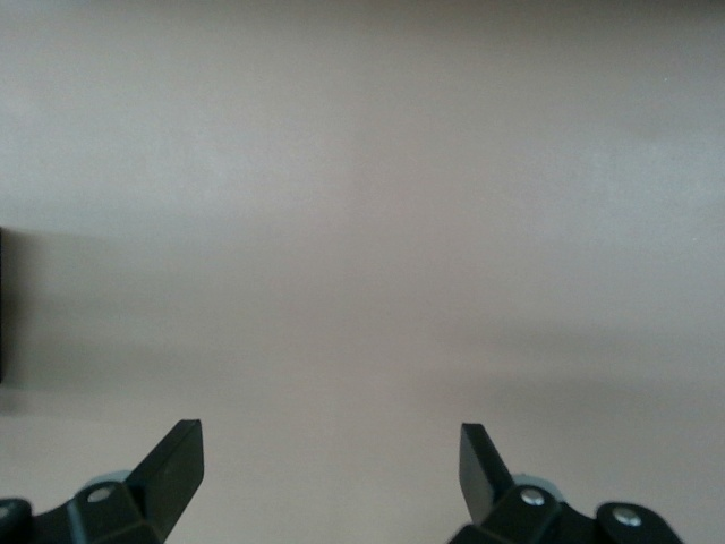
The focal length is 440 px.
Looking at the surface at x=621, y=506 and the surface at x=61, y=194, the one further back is the surface at x=61, y=194.
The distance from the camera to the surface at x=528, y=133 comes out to 52 centimetres.
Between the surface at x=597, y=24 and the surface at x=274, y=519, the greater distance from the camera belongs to the surface at x=274, y=519.
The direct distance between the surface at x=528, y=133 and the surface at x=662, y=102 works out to 16 centimetres.
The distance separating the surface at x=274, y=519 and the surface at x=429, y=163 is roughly 51 centimetres.
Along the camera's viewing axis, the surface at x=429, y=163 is 53 centimetres out.
